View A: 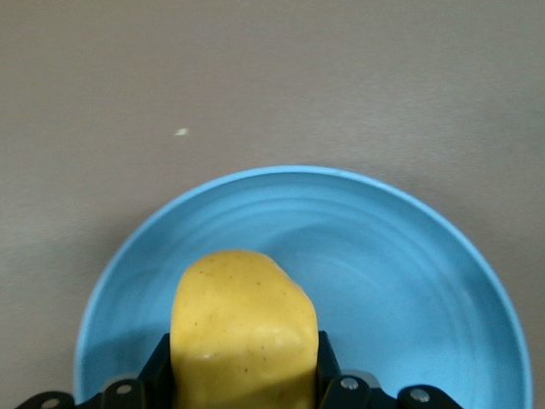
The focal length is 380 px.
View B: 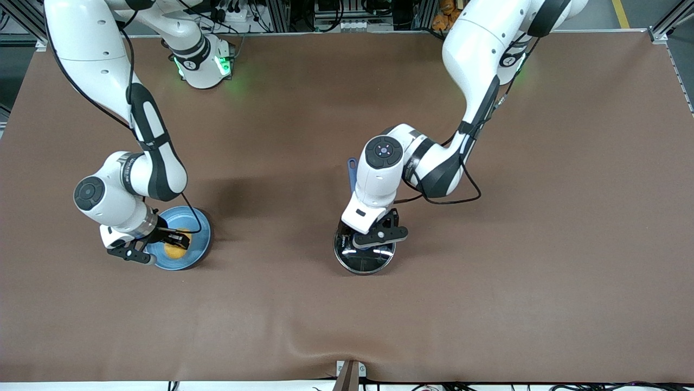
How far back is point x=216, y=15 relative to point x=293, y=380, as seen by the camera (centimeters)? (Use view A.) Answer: 6 centimeters
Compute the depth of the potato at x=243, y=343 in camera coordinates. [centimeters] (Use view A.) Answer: 12 centimeters
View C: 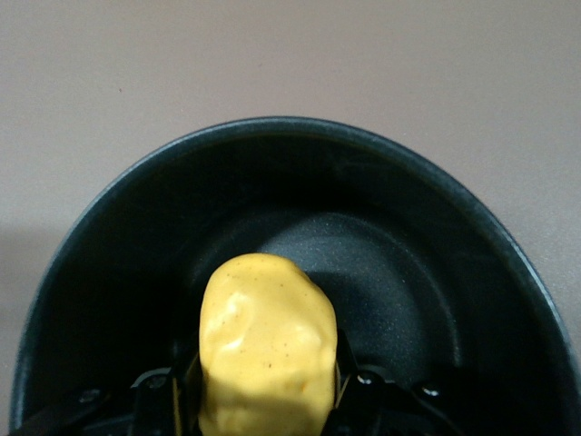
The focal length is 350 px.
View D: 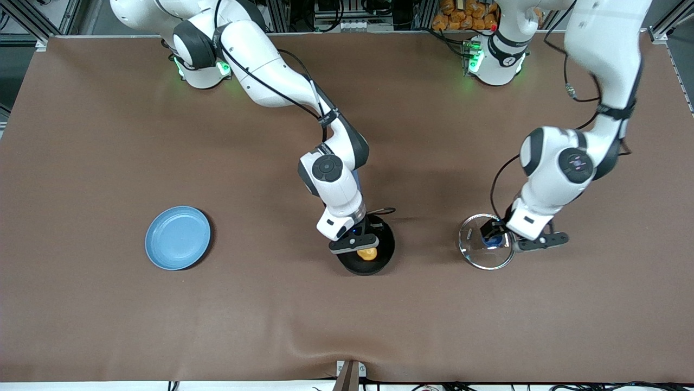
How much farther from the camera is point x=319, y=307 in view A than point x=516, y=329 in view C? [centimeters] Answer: 7 centimeters
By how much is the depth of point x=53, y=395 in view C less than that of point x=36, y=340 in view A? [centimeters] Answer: 6 centimeters
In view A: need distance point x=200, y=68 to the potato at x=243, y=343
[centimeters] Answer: 13 centimeters
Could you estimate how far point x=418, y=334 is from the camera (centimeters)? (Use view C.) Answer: 17 centimeters
